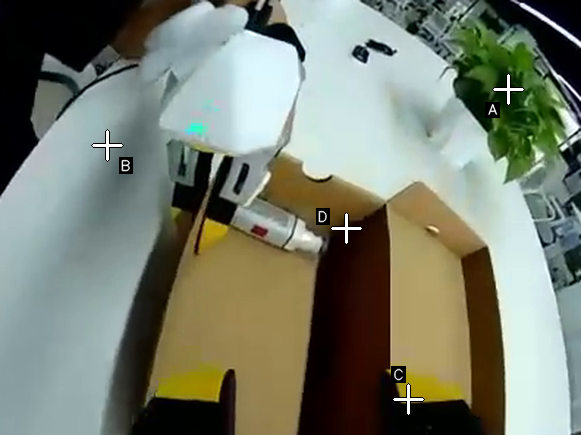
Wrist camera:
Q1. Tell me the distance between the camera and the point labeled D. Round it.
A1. 33 cm

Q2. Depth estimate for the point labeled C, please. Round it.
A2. 8 cm

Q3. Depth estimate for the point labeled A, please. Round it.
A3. 46 cm

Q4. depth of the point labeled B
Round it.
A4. 29 cm

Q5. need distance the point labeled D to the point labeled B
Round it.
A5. 28 cm

